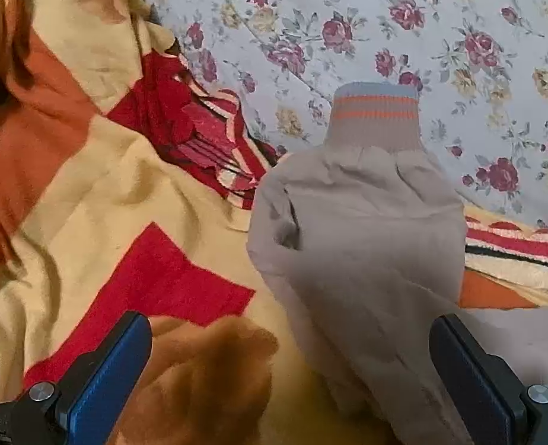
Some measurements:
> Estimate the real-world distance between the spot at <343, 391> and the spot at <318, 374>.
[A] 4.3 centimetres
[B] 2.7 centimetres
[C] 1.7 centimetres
C
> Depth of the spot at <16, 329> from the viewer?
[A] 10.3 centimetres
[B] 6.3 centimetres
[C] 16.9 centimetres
C
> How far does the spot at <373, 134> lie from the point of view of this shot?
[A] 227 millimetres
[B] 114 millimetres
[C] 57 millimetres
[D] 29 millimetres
A
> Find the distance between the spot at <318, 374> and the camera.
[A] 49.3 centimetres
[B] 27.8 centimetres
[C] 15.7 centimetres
C
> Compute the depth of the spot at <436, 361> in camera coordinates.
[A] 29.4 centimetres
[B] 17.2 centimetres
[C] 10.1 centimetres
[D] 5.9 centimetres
C
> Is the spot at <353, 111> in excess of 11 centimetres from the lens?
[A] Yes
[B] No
A
